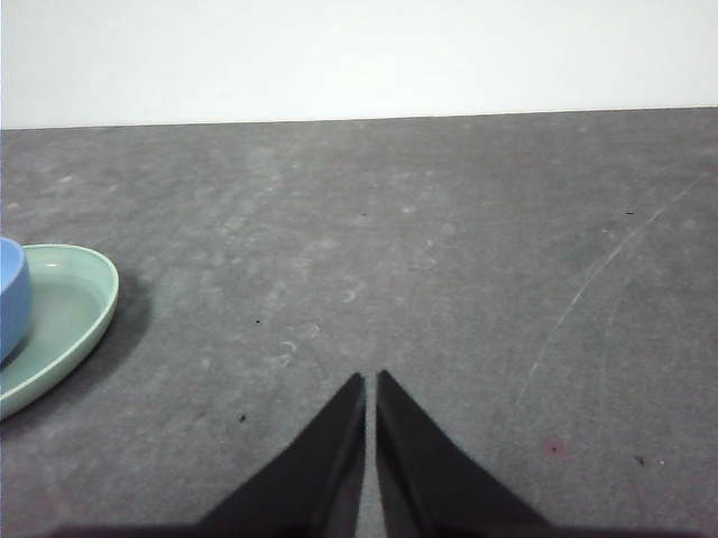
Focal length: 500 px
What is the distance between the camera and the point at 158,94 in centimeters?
About 73.2 centimetres from the camera.
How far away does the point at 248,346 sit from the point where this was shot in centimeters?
Estimated at 32.1 centimetres.
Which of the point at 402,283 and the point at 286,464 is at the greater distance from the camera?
I'd go with the point at 402,283.
